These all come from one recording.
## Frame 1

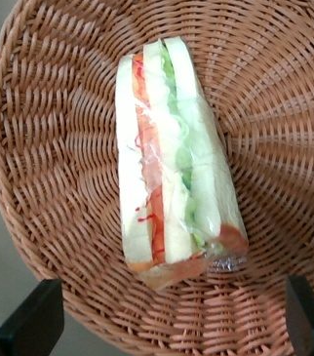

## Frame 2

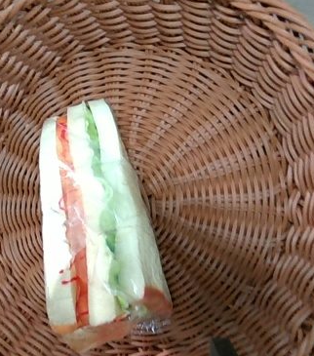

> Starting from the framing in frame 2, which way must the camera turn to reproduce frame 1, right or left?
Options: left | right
left
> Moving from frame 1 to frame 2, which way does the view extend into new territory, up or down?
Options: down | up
up
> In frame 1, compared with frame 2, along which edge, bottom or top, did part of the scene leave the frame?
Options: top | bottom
top
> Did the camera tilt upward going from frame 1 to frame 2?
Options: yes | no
yes
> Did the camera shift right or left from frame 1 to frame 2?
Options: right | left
right
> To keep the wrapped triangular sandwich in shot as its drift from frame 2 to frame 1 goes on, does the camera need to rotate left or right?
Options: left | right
right
